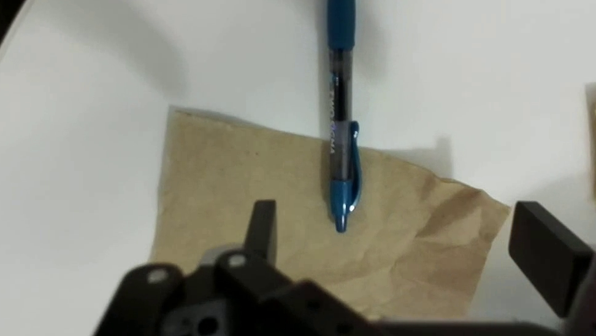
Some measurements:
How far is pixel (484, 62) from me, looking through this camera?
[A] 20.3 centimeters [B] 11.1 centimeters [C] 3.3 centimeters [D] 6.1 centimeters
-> [A]
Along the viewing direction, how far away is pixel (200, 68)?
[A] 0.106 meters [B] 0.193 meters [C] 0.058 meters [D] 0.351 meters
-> [B]
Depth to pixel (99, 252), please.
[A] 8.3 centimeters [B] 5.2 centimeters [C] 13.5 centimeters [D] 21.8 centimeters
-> [D]
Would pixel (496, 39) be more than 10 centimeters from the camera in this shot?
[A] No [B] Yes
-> [B]
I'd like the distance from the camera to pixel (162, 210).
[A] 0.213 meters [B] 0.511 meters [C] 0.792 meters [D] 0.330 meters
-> [A]
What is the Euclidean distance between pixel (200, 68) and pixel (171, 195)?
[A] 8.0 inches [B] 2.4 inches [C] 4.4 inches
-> [B]
